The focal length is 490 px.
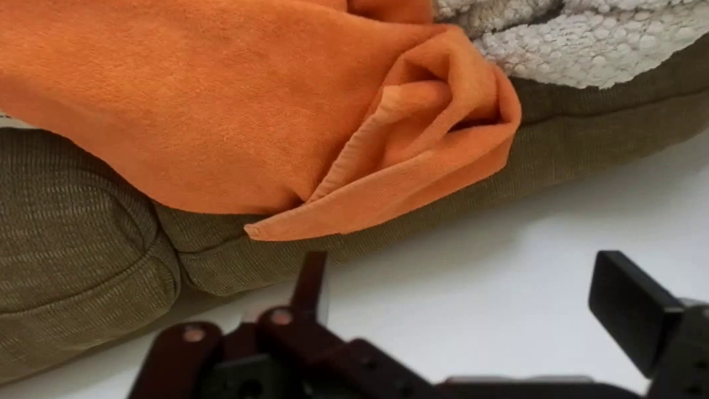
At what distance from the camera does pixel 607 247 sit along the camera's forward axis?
566mm

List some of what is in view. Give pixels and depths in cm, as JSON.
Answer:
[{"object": "backrest", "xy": [574, 133], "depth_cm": 50.8}]

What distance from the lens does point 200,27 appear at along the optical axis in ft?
1.117

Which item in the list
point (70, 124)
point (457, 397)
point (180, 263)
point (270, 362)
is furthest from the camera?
point (180, 263)

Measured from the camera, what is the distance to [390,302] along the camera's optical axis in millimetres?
581

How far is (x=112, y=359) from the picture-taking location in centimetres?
59.4

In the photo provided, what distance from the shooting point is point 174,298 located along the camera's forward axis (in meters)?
0.516

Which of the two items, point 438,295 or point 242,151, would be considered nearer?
point 242,151

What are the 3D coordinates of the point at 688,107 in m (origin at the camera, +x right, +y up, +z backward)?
(0.341, 0.094, -0.495)

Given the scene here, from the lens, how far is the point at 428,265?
598mm

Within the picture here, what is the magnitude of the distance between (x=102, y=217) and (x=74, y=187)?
0.033 metres

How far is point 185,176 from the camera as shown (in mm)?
403

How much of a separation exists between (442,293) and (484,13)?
313mm

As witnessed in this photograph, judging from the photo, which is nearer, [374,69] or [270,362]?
[270,362]

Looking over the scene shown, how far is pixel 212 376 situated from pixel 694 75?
54.0 centimetres

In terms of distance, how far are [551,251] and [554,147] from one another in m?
0.132

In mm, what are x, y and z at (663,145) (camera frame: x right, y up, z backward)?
(335, 58, -526)

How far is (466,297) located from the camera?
1.859 ft
